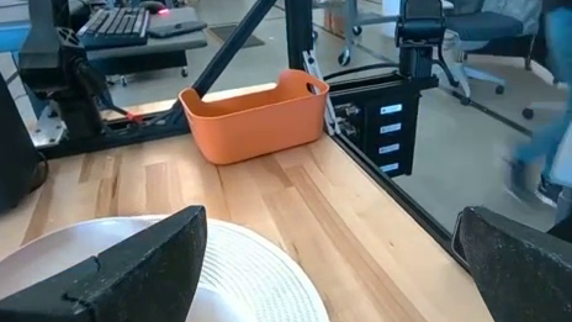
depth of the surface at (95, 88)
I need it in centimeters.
about 60.8 centimeters

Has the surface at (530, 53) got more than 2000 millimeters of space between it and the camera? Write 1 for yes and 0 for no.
1

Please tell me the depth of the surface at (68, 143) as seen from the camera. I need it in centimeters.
about 61.4 centimeters

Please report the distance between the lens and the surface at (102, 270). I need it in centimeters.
about 7.0 centimeters

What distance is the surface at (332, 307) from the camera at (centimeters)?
about 33.5 centimeters

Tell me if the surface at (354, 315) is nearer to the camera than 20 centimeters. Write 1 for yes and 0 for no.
0

